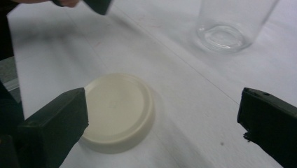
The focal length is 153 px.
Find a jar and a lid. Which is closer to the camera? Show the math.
Jar: pixel (227, 28), depth ≈ 25.1 cm
Lid: pixel (117, 112), depth ≈ 14.6 cm
Comparison: 14.6 < 25.1
Closer to the camera: lid
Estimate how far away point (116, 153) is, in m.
0.140
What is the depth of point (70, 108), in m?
0.069
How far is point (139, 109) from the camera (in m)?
0.146
